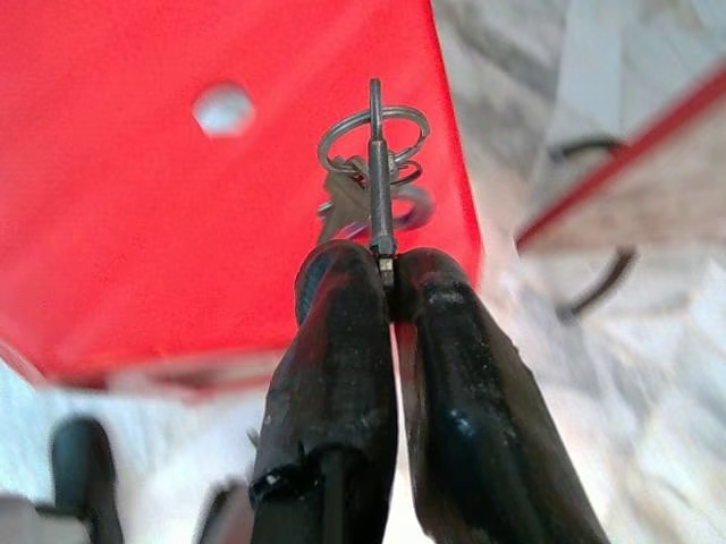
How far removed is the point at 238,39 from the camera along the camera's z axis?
28.1 cm

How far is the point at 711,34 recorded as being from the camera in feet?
2.921

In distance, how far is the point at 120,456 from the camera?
0.607m

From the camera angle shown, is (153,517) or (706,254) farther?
(706,254)

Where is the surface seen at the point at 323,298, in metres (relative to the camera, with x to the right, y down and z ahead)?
(-0.006, 0.005, 0.070)

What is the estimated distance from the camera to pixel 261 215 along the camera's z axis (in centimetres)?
25.5

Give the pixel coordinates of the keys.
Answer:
[370, 180]

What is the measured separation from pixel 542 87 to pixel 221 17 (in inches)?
28.15

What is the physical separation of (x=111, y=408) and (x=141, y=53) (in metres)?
0.520

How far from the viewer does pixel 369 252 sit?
89 mm

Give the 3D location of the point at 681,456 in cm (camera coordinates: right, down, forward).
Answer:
(49.8, 29.4, 70.5)

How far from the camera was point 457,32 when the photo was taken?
0.841 meters

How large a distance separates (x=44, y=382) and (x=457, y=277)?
25.2cm

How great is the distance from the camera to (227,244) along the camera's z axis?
25.1 cm

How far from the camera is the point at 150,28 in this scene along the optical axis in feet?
0.908

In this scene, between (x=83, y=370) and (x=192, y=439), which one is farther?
(x=192, y=439)

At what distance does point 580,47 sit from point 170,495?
1.016 m

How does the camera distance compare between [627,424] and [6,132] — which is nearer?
[6,132]
